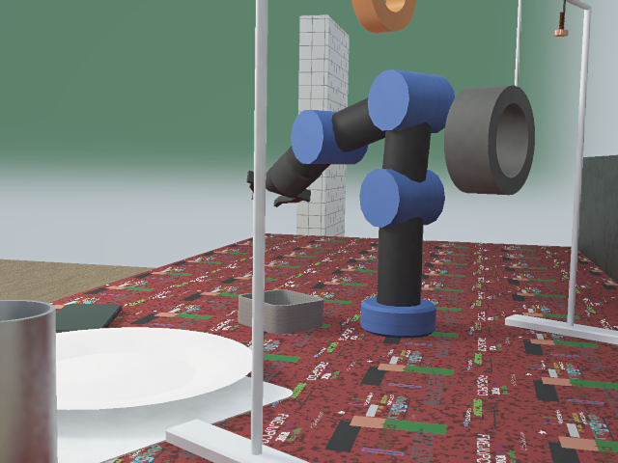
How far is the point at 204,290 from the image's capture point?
3.761 feet

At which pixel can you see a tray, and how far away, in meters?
(284, 314), 0.869 meters

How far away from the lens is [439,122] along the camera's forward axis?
86.4cm

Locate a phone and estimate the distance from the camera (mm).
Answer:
(86, 316), 901 mm

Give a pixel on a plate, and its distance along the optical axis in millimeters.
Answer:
[143, 366], 707 millimeters

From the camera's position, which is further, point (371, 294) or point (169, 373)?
point (371, 294)

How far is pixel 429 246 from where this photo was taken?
181.8 cm

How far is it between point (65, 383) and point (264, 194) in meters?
0.309

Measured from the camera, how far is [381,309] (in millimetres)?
864

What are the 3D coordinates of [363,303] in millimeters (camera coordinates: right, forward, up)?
(68, 899, -90)

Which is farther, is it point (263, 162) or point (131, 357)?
point (131, 357)

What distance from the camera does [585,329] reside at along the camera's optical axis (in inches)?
34.39

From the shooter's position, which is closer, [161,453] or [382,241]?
[161,453]

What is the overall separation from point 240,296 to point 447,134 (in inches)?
13.88

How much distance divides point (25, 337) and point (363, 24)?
33.9 cm

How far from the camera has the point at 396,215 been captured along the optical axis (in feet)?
2.770

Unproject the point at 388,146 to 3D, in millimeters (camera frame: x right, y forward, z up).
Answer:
(96, 864, 103)

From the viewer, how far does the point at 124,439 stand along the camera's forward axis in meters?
0.533

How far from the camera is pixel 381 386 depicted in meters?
0.675

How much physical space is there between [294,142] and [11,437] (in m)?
0.613
